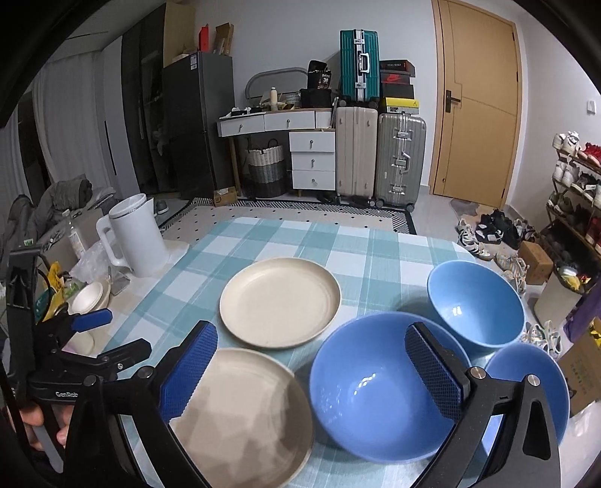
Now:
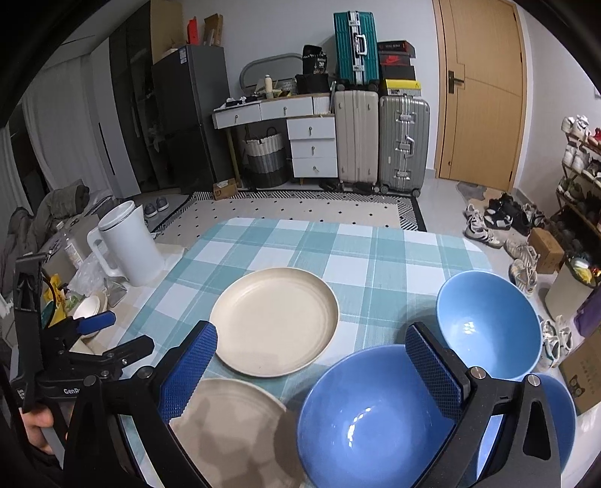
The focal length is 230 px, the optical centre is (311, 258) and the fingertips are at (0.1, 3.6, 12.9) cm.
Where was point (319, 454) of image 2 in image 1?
[326, 414]
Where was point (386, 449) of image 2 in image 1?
[388, 416]
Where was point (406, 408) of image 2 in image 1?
[405, 378]
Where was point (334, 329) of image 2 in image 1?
[336, 310]
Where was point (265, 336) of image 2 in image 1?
[273, 315]
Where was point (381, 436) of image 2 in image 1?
[383, 404]
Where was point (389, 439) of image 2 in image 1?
[391, 407]
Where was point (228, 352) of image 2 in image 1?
[237, 327]
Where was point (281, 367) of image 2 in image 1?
[288, 340]
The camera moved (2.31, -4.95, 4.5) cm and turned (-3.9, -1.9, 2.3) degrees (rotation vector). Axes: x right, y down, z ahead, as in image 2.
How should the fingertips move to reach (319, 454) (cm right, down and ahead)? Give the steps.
Match in image 1: (326, 414)
Lens distortion: too large to triangulate
Estimated depth ~ 16.7 cm
Right of the camera ~ 0.8 cm
Down from the camera ~ 19.7 cm
From the fingertips = (right, down, depth) - fingertips = (0.8, 19.7, 16.7) - (0.1, 3.6, 12.9) = (0.7, 16.1, 3.8) cm
If I closed now, would that point be between the fingertips? no
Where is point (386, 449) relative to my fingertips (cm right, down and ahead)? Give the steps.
Match in image 1: (388, 416)
Lens distortion: too large to triangulate
Estimated depth ~ 19.5 cm
Right of the camera ~ 9.0 cm
Down from the camera ~ 23.1 cm
From the fingertips = (right, down, depth) - fingertips = (9.0, 23.1, 19.5) - (0.1, 3.6, 12.9) = (8.9, 19.5, 6.6) cm
If I closed now, would that point be between the fingertips? no
